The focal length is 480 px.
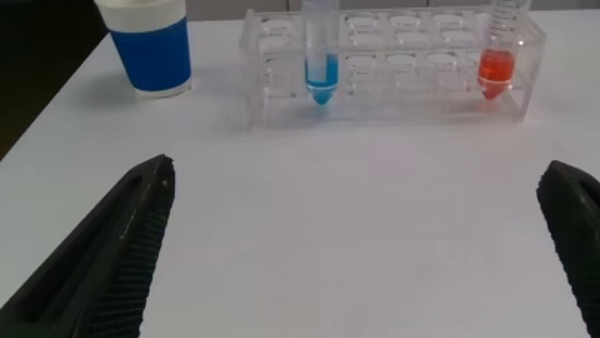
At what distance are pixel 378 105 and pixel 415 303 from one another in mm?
198

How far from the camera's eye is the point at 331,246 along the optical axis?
0.31 meters

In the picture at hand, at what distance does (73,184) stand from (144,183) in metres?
0.30

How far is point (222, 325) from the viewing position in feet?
0.86

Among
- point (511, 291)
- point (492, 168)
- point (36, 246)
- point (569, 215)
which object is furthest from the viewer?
point (492, 168)

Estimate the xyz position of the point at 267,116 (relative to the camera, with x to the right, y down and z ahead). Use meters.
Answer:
(-0.028, -0.046, 0.426)

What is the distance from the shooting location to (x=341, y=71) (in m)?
0.40

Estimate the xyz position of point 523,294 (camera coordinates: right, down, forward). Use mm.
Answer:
(129, 72, 269)

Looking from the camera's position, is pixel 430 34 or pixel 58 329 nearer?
pixel 58 329

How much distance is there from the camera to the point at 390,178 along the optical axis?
357 mm

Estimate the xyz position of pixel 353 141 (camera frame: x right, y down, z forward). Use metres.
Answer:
(0.044, -0.022, 0.396)

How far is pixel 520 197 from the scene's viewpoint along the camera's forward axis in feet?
1.09

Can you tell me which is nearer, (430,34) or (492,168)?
(492,168)

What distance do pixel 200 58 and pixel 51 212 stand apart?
9.93 inches

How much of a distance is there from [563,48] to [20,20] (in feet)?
9.86

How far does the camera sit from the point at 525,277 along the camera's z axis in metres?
0.28

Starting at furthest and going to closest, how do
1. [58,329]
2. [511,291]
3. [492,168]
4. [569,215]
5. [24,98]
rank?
1. [24,98]
2. [492,168]
3. [511,291]
4. [569,215]
5. [58,329]

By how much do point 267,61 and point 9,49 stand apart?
2.55 meters

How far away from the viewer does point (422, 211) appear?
0.33 m

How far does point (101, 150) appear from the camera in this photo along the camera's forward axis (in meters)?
0.40

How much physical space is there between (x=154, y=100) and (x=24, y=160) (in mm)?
126

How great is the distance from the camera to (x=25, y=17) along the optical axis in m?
2.78

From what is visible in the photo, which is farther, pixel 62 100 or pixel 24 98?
pixel 24 98
